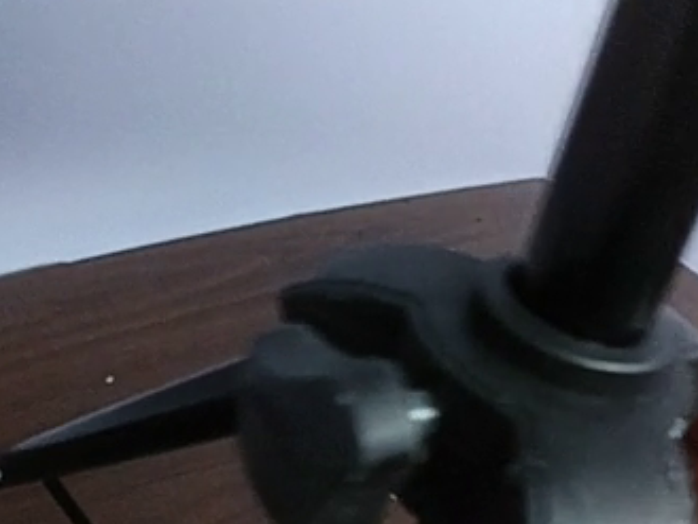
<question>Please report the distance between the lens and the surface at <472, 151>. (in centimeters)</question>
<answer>Approx. 75.5 centimeters</answer>
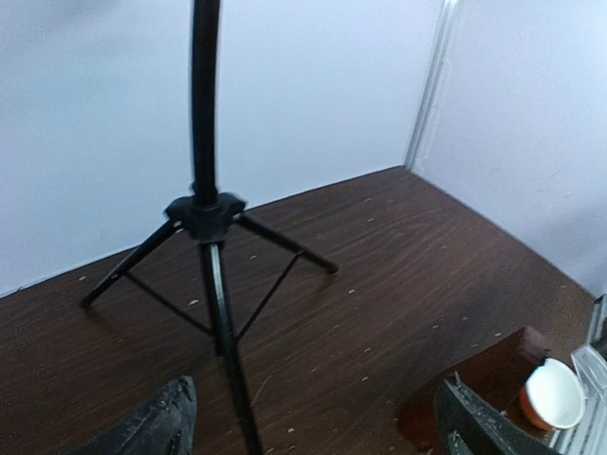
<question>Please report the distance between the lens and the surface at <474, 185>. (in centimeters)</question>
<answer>Approx. 84.8 centimeters</answer>
